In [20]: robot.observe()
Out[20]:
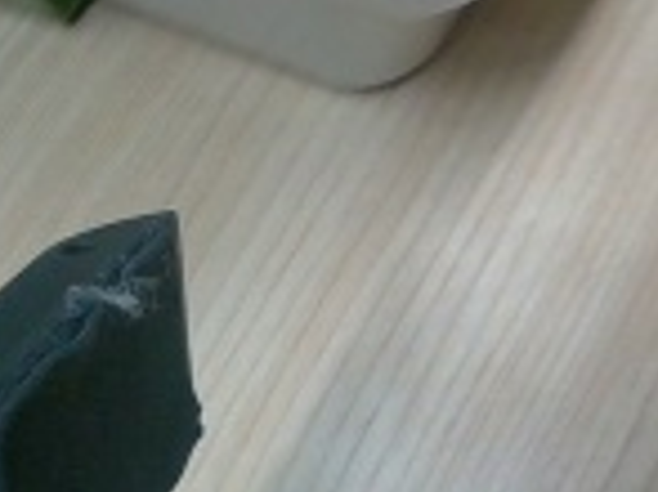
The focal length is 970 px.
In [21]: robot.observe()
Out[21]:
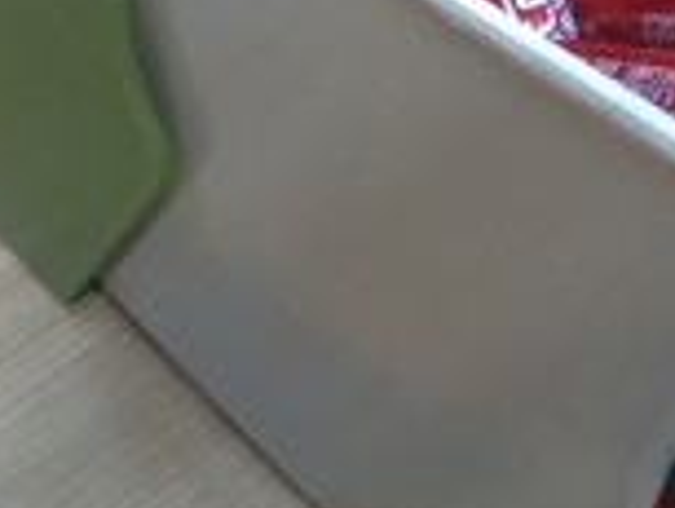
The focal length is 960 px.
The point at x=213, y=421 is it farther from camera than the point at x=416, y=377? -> yes
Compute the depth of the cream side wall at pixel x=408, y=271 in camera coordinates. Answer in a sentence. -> The distance between the lens and the cream side wall at pixel x=408, y=271 is 107 millimetres.
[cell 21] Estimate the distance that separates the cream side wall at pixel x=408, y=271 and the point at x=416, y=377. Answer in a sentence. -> The segment joining the cream side wall at pixel x=408, y=271 and the point at x=416, y=377 has a length of 17 millimetres.
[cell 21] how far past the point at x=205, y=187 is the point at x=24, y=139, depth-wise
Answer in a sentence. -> The point at x=24, y=139 is farther from the camera than the point at x=205, y=187 by 24 millimetres.
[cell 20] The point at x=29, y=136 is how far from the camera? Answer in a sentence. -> The depth of the point at x=29, y=136 is 235 millimetres.
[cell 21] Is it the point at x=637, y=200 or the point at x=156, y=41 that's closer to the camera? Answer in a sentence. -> Of the point at x=637, y=200 and the point at x=156, y=41, the camera is closer to the point at x=637, y=200.
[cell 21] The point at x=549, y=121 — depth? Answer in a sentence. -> The camera sees the point at x=549, y=121 at a depth of 84 millimetres.
